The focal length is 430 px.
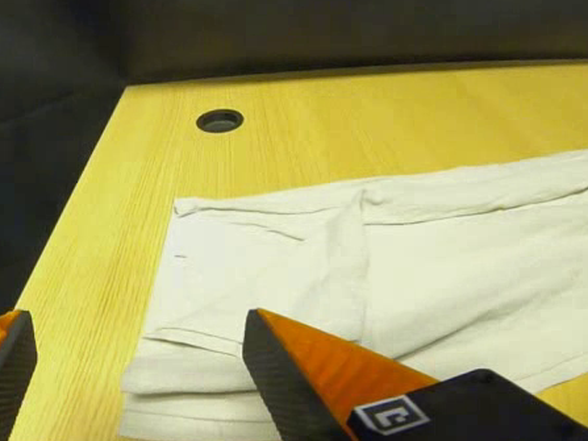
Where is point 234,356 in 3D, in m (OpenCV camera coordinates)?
(-0.027, 0.088, 0.228)

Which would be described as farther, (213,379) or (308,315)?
(308,315)

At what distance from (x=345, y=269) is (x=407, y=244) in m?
0.053

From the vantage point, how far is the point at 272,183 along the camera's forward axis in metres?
0.367

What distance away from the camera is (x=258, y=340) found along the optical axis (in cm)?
14.6

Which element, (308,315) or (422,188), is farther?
(422,188)

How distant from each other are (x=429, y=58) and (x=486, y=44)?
109 millimetres

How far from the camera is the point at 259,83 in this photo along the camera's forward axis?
53.2cm

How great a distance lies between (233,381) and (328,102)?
38.8 centimetres

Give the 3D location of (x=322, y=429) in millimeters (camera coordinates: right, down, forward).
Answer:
(12, 57, 92)

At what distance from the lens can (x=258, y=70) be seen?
0.531 meters

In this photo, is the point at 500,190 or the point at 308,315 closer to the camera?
the point at 308,315

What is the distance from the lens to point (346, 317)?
0.254m

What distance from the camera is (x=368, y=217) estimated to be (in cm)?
32.7

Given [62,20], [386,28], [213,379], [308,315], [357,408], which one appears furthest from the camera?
[386,28]

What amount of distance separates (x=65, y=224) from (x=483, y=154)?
1.326ft

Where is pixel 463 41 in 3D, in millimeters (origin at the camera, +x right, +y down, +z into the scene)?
(277, -271, 547)

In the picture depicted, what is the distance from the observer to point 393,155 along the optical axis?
1.315ft

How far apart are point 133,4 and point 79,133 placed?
21.3 centimetres

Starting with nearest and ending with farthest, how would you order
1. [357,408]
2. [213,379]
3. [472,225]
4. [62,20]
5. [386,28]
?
[357,408] < [213,379] < [472,225] < [62,20] < [386,28]

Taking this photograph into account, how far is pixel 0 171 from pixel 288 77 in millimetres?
437

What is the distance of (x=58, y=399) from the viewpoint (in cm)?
19.3

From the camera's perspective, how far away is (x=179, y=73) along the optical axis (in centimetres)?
50.4
